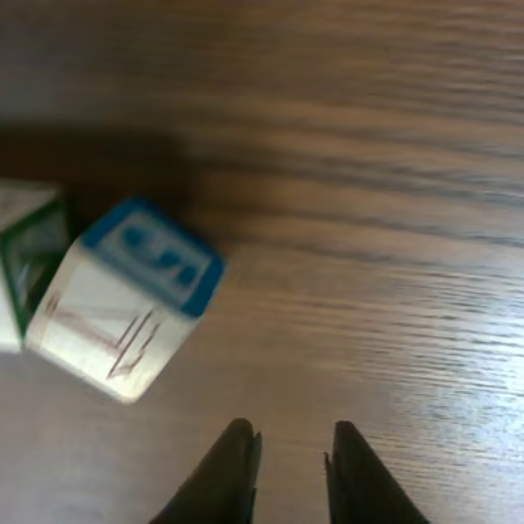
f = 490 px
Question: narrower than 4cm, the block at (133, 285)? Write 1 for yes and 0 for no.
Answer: 1

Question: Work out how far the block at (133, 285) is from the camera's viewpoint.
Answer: 10.0cm

